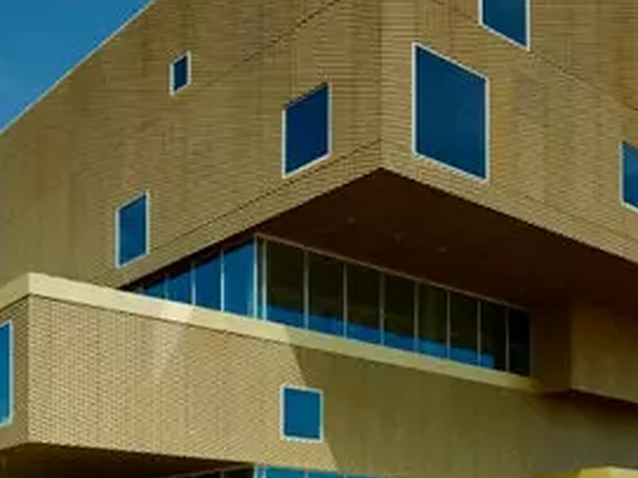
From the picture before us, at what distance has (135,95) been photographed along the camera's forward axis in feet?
136

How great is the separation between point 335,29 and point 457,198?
449 centimetres

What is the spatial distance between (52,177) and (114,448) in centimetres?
1484

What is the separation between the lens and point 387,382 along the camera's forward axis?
38.7 metres

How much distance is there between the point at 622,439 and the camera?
47.2 metres

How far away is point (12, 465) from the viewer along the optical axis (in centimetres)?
3768

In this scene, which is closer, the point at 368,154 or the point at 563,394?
the point at 368,154

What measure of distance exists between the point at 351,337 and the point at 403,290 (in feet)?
8.22

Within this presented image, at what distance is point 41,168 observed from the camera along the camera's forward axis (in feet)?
155

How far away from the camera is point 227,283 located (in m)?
38.0

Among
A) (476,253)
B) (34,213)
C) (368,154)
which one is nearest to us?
(368,154)

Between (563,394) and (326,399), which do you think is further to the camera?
(563,394)

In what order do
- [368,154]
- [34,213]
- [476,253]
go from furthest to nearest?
[34,213] > [476,253] > [368,154]

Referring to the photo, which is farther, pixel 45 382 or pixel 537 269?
pixel 537 269

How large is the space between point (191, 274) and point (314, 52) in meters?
7.99

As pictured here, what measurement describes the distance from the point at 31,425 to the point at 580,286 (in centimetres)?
1603

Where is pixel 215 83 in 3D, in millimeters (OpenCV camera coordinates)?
(-2522, -3786, 37835)

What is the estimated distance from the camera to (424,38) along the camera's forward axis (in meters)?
33.2

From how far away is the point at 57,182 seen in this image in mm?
46072

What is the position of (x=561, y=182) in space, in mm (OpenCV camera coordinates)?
(5633, -1323, 36666)

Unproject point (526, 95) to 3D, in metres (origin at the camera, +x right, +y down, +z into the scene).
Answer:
(4.76, -3.31, 36.10)

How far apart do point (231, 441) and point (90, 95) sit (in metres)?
13.3

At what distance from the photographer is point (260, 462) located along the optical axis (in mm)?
35568
